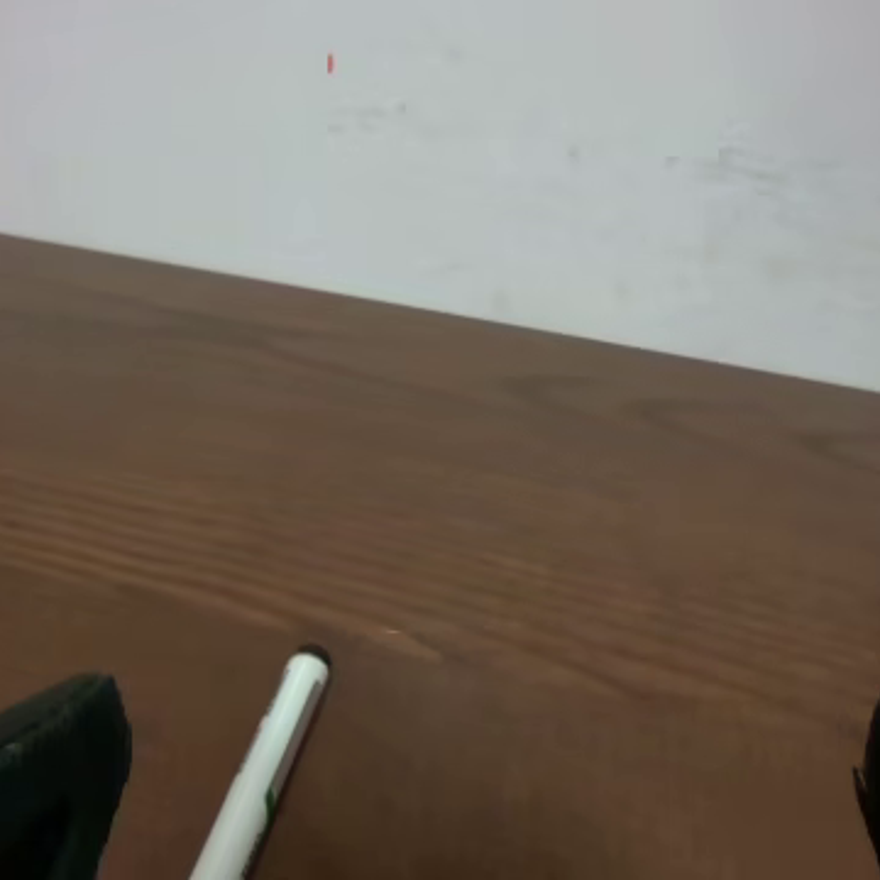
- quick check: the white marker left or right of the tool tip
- Left
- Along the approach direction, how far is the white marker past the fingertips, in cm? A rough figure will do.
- 10 centimeters
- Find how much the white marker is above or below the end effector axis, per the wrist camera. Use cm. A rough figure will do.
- Down 14 centimeters
